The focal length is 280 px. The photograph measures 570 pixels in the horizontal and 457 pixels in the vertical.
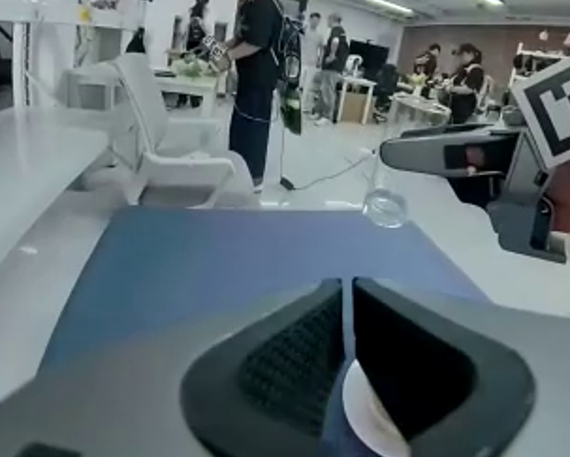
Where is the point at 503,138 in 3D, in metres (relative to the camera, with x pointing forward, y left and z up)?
(0.160, -0.157, 0.057)

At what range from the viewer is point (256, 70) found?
1457 mm

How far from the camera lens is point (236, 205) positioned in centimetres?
118.2

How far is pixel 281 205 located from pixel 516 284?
158.4cm

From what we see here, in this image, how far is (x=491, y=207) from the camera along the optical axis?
19.9 cm

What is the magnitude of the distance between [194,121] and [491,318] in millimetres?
1547

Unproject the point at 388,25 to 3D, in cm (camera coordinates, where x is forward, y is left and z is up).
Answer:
(387.1, -176.7, 353.4)

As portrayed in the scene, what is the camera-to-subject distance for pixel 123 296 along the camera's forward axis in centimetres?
39.1

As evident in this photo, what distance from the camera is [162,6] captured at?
3550 mm

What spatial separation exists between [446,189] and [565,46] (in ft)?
10.258

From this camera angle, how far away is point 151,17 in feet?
11.846

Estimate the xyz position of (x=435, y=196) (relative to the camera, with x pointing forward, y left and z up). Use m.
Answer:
(2.337, -1.347, 0.232)

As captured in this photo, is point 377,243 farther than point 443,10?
No

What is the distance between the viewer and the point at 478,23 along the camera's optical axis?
3340 millimetres

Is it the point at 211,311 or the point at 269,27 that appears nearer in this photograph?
the point at 211,311

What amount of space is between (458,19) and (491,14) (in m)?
0.647

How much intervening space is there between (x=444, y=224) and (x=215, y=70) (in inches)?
76.10

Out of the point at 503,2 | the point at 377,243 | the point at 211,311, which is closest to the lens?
the point at 211,311

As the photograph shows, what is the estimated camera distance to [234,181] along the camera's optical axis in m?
1.200

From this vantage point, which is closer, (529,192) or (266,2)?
(529,192)

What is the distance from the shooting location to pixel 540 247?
184mm

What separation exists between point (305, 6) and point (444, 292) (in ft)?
17.059

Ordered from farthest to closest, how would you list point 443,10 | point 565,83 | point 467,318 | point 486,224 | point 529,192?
point 443,10 > point 486,224 > point 529,192 > point 565,83 > point 467,318
